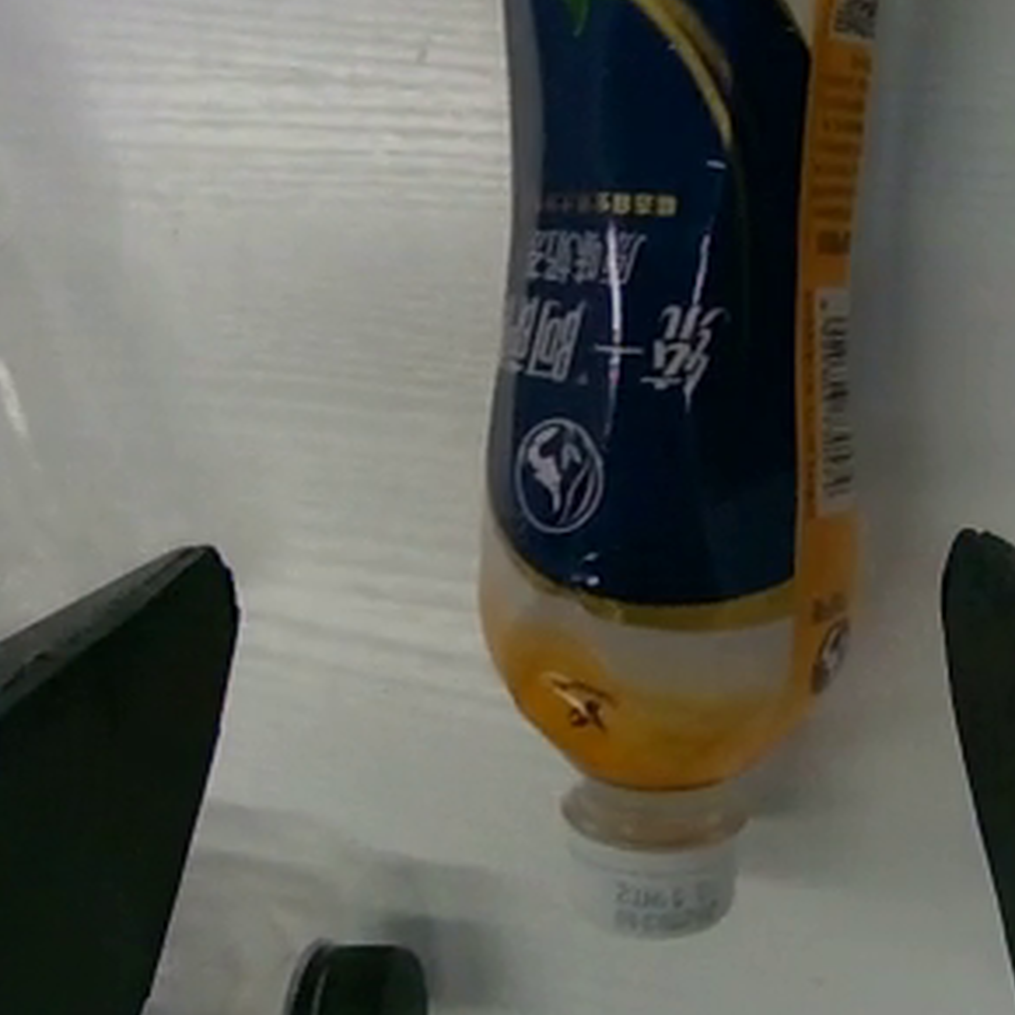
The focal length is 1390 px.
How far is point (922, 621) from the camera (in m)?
0.256
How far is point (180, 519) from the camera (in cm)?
28.6
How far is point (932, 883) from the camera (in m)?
0.260
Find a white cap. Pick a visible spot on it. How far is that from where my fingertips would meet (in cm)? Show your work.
Where the fingertips would meet: at (584, 574), depth ≈ 14.9 cm
White cap: at (645, 894), depth ≈ 22.8 cm
Forward = object depth - fingertip depth = 22.8 - 14.9 = 7.9 cm
Right of the fingertips ≈ 0.7 cm
Down from the fingertips ≈ 6.3 cm
Straight-line distance = √(forward² + right² + down²) = √(7.9² + 0.7² + 6.3²) = 10.1 cm
